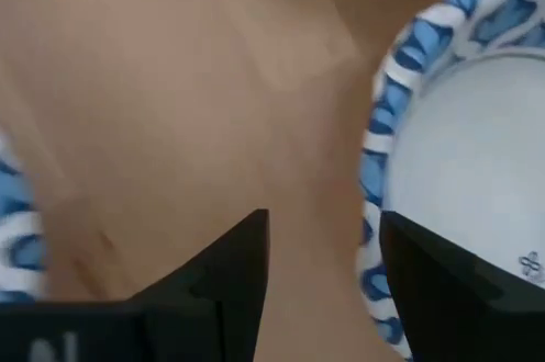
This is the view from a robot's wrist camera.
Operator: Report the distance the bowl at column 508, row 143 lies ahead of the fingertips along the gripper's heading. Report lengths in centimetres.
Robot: about 6.7 cm
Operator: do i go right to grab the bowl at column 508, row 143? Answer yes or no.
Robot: yes
